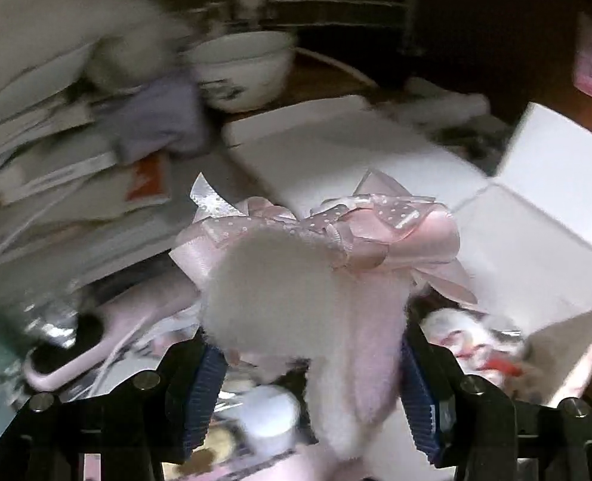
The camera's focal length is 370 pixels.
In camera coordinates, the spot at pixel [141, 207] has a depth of 30.7 cm.
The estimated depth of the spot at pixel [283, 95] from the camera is 35.7 cm.
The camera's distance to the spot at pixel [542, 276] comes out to 26.0 cm.
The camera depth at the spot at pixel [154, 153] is 35.3 cm.
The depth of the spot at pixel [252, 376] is 29.1 cm.
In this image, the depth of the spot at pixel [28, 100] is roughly 24.8 cm.
